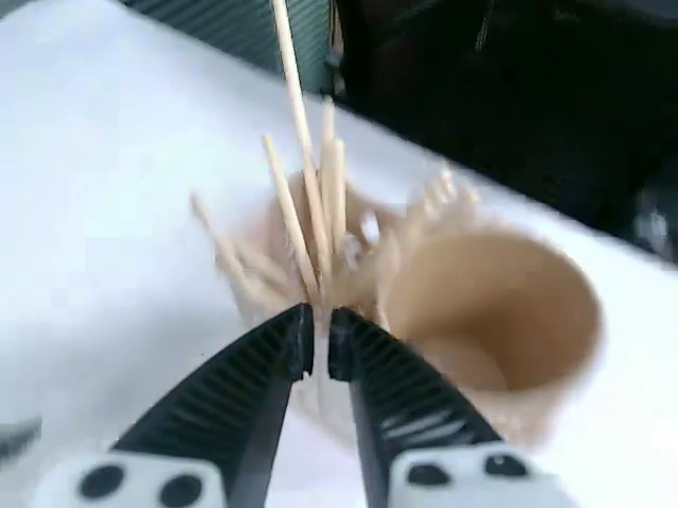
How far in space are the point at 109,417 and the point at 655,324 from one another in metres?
0.389

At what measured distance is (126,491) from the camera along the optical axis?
0.070m

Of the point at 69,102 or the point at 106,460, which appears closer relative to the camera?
the point at 106,460

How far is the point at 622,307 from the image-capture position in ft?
1.192

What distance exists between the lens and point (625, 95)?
0.539 meters

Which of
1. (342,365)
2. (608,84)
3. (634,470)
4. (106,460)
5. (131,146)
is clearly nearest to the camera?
(106,460)

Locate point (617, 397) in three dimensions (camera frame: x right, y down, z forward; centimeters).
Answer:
(18.3, 9.8, 32.8)

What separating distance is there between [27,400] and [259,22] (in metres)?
0.886

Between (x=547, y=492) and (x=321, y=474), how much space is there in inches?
9.87

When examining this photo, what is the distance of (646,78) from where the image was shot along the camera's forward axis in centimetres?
51.1

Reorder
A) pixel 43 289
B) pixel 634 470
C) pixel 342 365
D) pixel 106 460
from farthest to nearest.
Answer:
1. pixel 43 289
2. pixel 634 470
3. pixel 342 365
4. pixel 106 460

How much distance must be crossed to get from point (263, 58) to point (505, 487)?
1.103 m

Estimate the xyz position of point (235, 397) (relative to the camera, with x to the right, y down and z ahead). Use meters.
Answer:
(-0.023, 0.029, 0.095)

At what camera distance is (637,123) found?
555mm

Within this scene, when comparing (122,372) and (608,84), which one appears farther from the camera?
(608,84)

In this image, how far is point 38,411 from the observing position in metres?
0.309

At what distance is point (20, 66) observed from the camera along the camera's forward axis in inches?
19.05

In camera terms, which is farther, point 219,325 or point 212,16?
point 212,16

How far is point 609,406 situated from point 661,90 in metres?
0.370

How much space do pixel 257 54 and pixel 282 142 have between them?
67.8 centimetres

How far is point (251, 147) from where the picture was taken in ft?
1.445

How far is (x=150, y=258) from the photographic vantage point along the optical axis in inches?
14.65

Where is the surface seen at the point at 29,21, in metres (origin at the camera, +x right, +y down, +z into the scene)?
(-0.355, -0.258, 0.525)
